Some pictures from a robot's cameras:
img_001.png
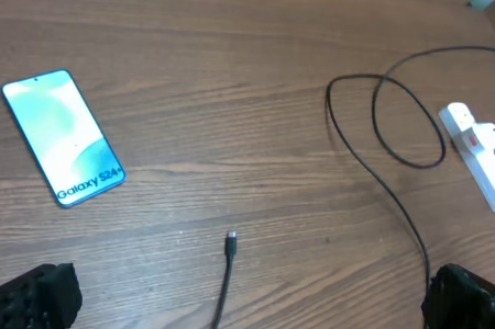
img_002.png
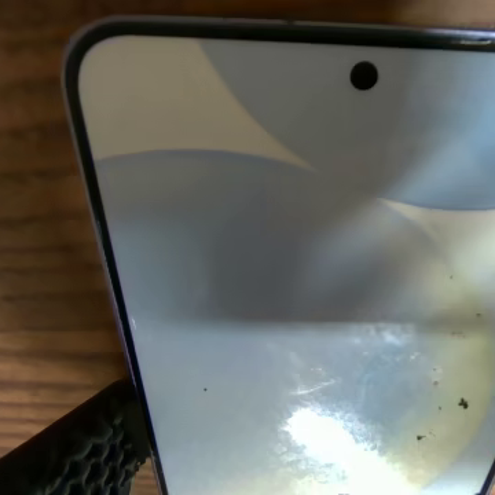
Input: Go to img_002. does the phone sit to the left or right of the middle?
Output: right
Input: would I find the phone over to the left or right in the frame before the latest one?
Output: left
